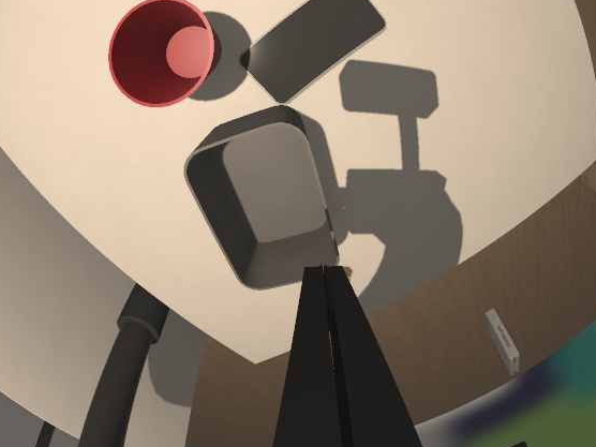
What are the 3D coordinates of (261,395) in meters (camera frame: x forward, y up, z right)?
(2.333, -1.594, -0.330)

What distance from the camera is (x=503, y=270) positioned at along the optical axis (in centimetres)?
160.0

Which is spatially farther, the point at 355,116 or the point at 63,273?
the point at 63,273

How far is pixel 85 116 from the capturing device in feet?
0.88

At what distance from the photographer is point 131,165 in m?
0.31

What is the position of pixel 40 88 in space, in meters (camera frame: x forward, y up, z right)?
(0.236, 0.179, -0.331)

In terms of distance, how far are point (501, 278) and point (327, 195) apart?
6.355ft

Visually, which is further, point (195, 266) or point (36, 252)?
point (36, 252)

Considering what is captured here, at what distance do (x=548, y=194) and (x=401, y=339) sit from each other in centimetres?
182.7

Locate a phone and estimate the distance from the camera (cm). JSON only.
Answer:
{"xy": [312, 40], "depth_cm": 24.3}

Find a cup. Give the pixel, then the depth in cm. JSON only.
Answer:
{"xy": [162, 51], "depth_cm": 23.4}

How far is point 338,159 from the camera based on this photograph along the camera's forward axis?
322 mm

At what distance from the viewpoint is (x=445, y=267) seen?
0.42 m

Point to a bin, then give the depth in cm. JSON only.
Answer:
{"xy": [263, 197], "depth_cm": 34.1}

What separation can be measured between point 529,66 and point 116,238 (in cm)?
62.6

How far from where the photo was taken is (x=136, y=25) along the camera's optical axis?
0.556ft

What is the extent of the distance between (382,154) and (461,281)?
166.8cm

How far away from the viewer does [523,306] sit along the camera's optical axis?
186.8 cm

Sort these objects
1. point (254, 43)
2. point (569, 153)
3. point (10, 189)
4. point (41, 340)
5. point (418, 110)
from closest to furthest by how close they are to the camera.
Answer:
1. point (254, 43)
2. point (418, 110)
3. point (569, 153)
4. point (41, 340)
5. point (10, 189)

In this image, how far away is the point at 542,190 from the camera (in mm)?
351
